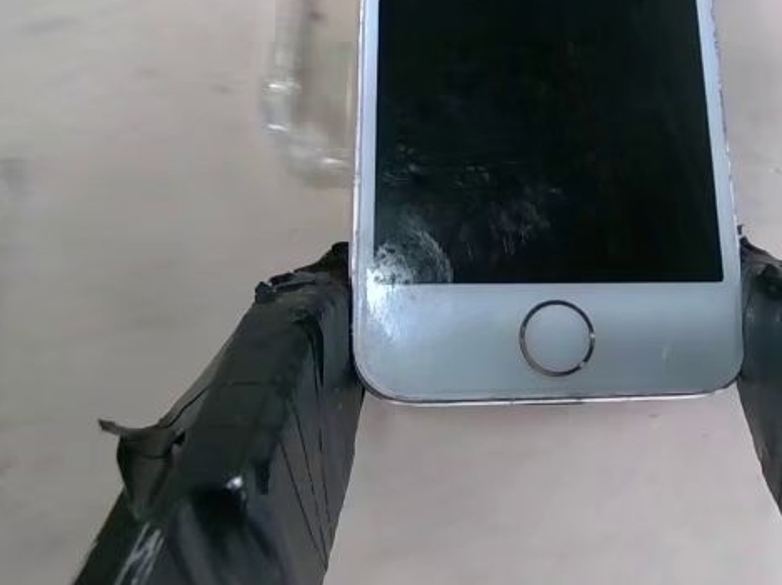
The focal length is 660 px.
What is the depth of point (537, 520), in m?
0.11
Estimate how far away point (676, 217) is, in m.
0.09
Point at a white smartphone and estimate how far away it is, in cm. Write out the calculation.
Location: (546, 252)
Endpoints: (359, 115), (722, 115)
Span in pixels = 722 - 359 = 363 px
Actual span ≈ 5.2 cm
Distance = focal length × actual span / span in pixels = 660 × 5.2 / 363 = 9.5 cm
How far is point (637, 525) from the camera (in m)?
0.11
